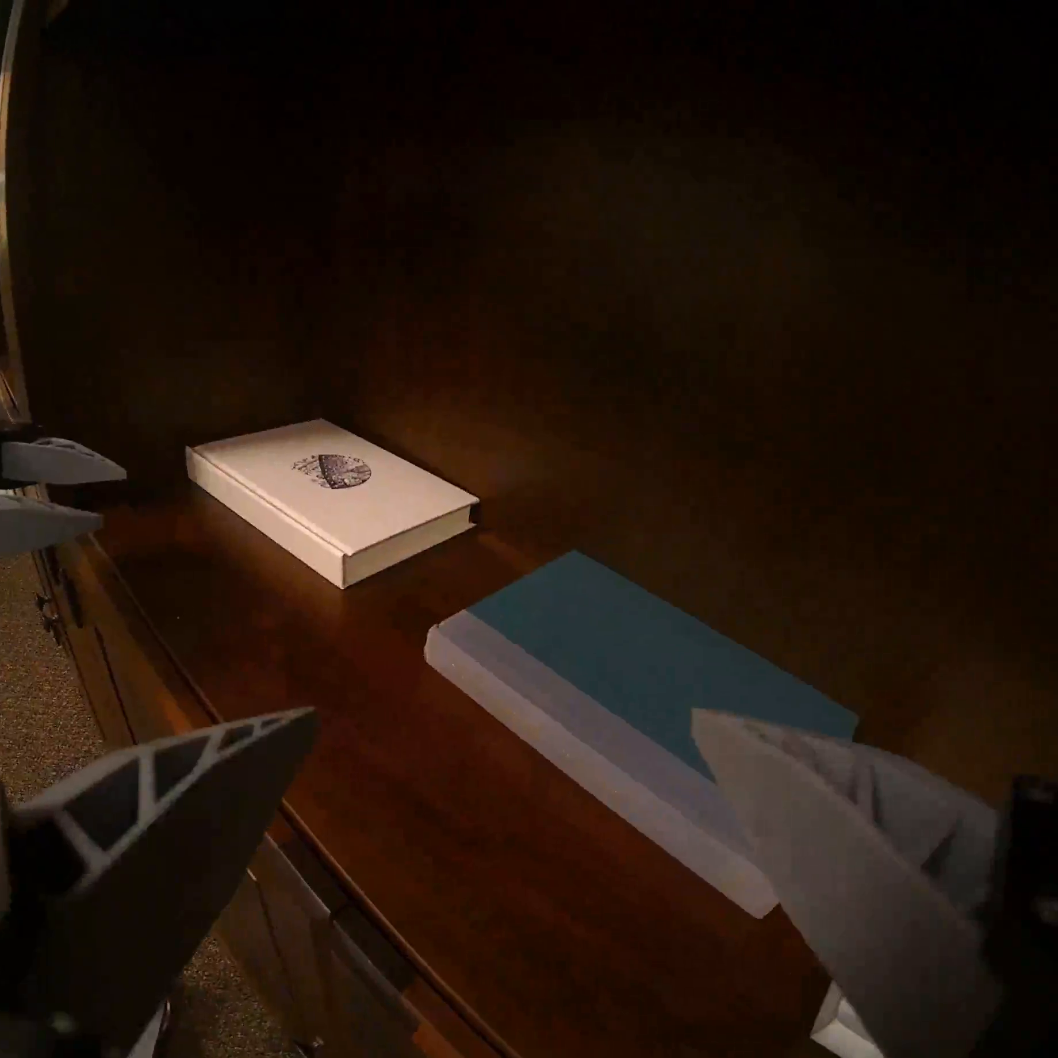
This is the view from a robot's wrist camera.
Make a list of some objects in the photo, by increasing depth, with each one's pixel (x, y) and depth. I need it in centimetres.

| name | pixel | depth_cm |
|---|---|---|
| white object | [683, 812] | 26.7 |
| teal and white book | [602, 676] | 34.1 |
| cream hardcover book | [350, 509] | 46.2 |

